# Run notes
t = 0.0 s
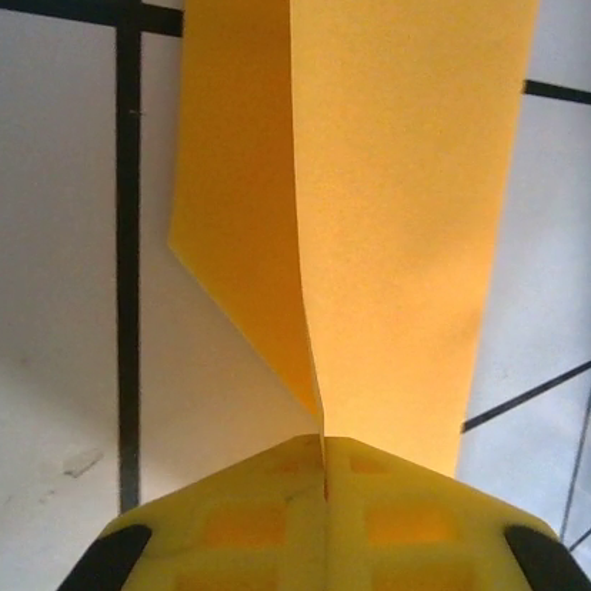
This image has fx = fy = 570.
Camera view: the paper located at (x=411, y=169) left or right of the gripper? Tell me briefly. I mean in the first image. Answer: Hmm, right.
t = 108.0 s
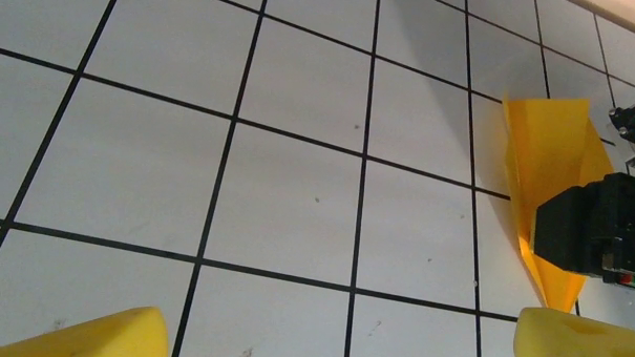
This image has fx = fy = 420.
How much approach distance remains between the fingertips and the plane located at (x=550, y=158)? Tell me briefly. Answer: Around 10.2 inches forward.
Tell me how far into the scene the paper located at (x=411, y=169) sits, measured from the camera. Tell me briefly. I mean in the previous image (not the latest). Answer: Approximately 5.0 inches.
